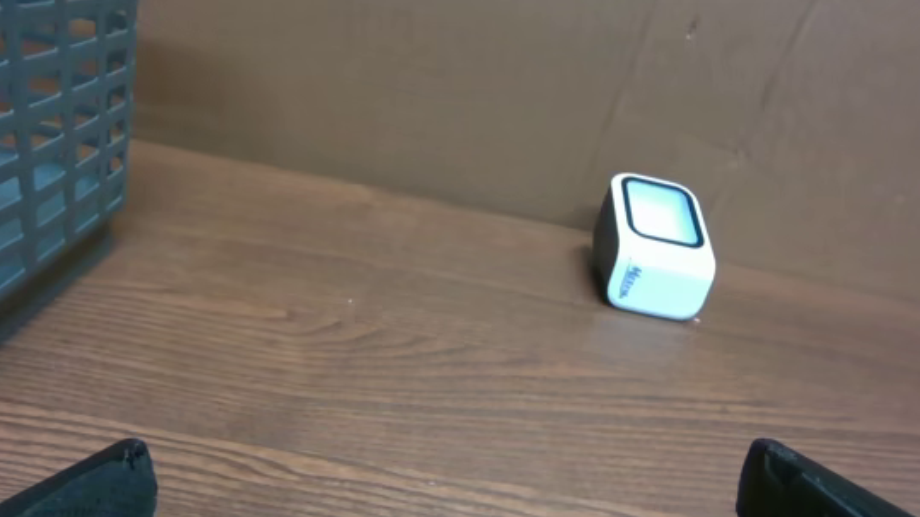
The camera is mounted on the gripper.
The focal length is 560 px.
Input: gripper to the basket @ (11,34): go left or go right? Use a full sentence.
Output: The side of the gripper that the basket @ (11,34) is on is the left.
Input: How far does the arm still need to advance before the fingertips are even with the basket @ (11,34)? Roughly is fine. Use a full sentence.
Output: Measured along the approach axis, the fingertips are short of the basket @ (11,34) by 20 centimeters.
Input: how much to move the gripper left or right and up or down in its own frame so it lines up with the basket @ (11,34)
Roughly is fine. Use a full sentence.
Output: The sideways and vertical offset from the gripper's axis to the basket @ (11,34) is 19 centimeters left and 6 centimeters up.
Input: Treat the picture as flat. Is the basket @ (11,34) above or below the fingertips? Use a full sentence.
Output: The basket @ (11,34) appears above the fingertips in the picture.
